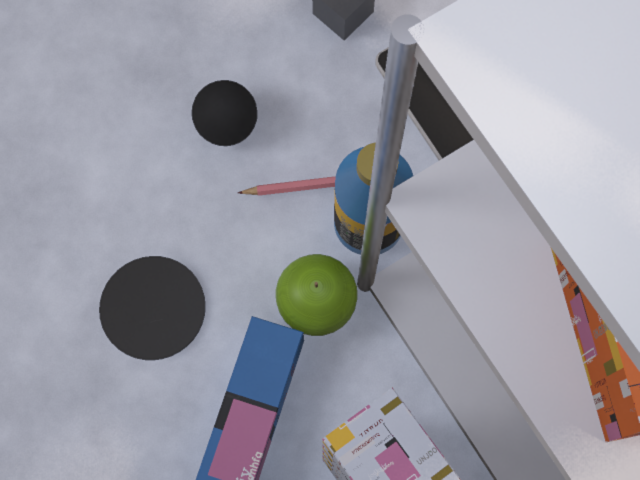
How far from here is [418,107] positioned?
2.996ft

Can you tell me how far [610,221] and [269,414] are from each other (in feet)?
1.479

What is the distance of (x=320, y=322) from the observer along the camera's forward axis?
0.818 meters

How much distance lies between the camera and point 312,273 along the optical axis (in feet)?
2.686

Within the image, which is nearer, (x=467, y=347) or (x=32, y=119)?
(x=467, y=347)

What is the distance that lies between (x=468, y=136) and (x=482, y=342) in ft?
1.055

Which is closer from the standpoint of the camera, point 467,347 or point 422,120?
point 467,347

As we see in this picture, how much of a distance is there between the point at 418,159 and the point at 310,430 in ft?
0.832

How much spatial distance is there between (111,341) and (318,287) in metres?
0.185

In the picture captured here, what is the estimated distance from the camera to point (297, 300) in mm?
816

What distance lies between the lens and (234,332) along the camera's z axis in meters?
0.868

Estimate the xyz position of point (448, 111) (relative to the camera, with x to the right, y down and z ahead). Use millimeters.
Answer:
(113, -113, 912)

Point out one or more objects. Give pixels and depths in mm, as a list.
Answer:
- pencil (290, 186): 893 mm
- coaster (152, 308): 869 mm

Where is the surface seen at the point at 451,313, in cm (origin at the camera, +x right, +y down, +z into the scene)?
(10.9, 6.1, 85.8)

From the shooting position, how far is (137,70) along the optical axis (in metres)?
0.933

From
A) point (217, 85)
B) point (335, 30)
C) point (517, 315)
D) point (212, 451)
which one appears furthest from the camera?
point (335, 30)

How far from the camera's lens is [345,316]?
827mm

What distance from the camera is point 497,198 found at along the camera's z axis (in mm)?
649
